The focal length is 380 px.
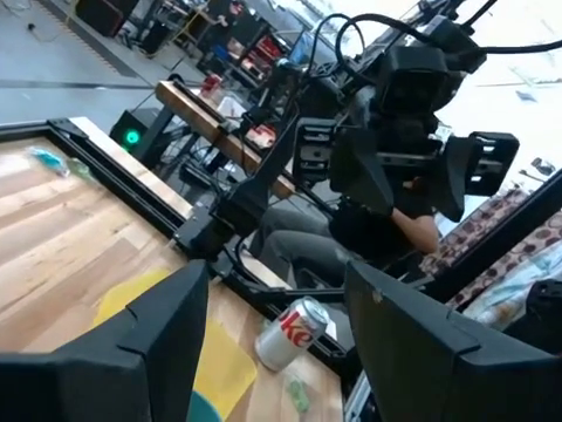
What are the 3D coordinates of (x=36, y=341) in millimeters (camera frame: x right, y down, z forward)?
(-256, 137, 372)

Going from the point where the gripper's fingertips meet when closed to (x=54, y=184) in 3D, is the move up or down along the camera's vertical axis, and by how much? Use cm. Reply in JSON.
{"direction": "up", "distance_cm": 6.3}

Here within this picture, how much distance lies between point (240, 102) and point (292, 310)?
1647 millimetres

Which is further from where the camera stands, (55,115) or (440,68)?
(55,115)

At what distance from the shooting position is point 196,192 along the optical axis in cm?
275.7

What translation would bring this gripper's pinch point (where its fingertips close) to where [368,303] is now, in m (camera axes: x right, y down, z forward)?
(0.020, 0.001, -0.019)

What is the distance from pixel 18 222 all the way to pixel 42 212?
0.159 feet

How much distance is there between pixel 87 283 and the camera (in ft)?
1.579

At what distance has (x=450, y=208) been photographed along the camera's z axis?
0.289m

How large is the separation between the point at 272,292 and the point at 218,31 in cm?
519.6

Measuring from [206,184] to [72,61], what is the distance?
6.887ft

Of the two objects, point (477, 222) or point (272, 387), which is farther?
point (477, 222)

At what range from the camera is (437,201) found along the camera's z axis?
0.317 meters

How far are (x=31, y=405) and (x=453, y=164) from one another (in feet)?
1.068

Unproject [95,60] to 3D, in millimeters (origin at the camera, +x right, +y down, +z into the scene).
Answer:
(-2049, -1662, 4001)

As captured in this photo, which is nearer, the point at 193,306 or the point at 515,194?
the point at 193,306

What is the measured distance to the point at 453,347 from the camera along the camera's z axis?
0.064 meters

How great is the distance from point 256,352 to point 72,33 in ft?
15.853

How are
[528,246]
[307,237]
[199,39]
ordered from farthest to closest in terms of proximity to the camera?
[199,39]
[528,246]
[307,237]

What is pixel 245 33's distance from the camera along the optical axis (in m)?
5.030

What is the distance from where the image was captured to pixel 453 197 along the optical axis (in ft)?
0.938

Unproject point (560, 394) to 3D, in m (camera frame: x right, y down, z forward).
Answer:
(0.031, 0.021, 0.045)

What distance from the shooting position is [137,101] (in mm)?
3922

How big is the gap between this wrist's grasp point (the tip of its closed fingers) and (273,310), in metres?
0.645

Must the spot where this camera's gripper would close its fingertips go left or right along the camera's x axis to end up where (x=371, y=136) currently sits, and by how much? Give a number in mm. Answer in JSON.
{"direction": "right", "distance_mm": 73}

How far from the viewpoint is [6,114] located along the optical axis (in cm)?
213.1

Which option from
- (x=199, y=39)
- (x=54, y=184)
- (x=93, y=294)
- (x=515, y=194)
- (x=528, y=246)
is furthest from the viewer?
(x=199, y=39)
